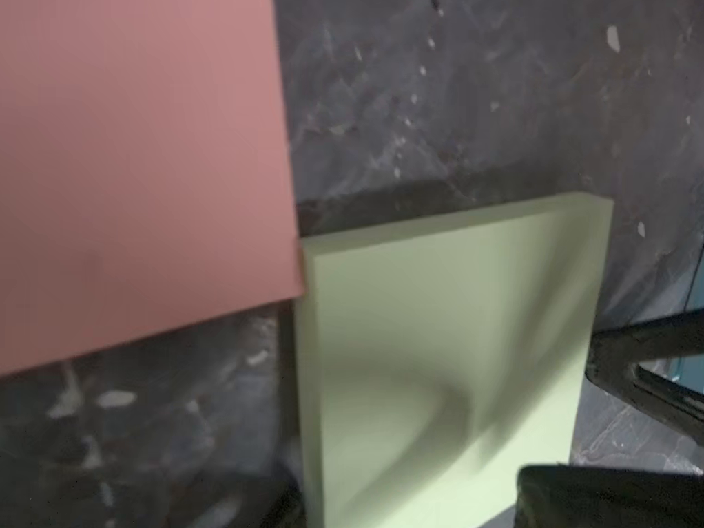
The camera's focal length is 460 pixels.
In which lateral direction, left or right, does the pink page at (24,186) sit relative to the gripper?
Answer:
left
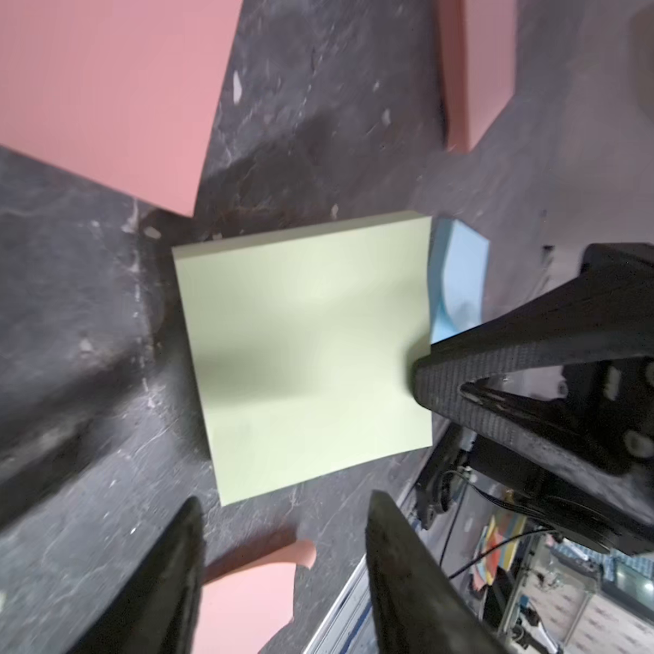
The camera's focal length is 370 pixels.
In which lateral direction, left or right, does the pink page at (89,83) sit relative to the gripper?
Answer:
left
